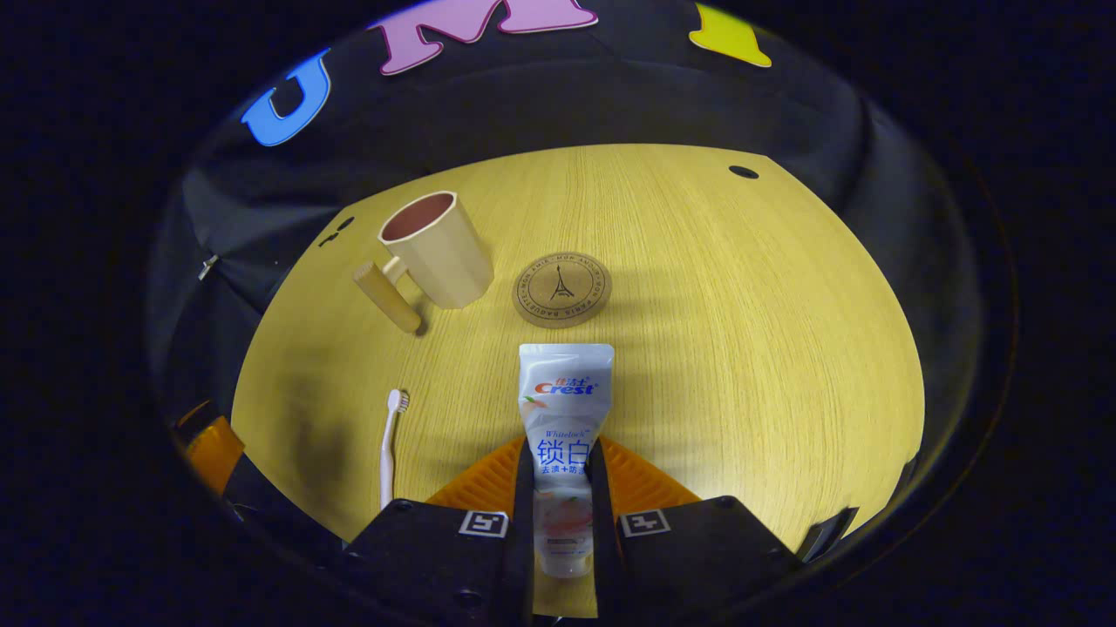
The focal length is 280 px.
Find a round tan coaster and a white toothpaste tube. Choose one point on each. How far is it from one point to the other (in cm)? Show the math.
Round tan coaster: pixel (563, 286), depth ≈ 25.5 cm
White toothpaste tube: pixel (563, 368), depth ≈ 13.6 cm
Gap in the image plane ≈ 6.4 cm
Depth gap = 25.5 - 13.6 = 11.9 cm
Straight-line distance = sqrt(gap in the image plane^2 + depth gap^2) = sqrt(6.4^2 + 11.9^2) = 13.5 cm
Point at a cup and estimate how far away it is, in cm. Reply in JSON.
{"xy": [428, 233], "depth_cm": 19.3}
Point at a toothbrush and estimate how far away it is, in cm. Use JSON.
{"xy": [397, 397], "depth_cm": 20.6}
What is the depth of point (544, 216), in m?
0.331
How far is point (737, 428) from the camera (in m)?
0.155
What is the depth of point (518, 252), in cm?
29.9
